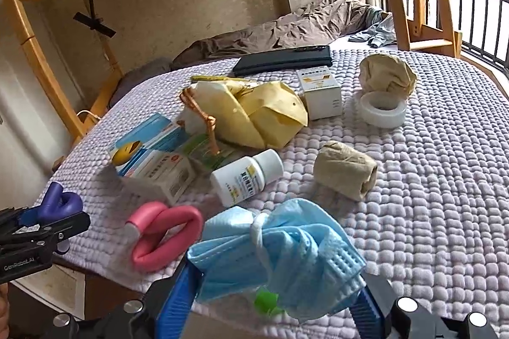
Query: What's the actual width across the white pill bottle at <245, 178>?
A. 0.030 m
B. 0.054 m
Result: A. 0.030 m
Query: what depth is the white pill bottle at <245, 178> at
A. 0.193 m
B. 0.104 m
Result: A. 0.193 m
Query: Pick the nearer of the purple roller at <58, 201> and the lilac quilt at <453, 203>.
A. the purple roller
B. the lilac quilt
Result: B. the lilac quilt
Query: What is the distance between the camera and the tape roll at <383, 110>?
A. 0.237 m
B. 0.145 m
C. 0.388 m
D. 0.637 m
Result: A. 0.237 m
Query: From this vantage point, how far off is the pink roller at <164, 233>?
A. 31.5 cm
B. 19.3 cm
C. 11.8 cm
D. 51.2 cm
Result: B. 19.3 cm
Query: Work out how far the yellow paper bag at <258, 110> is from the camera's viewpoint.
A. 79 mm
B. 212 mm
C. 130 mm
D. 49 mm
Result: B. 212 mm
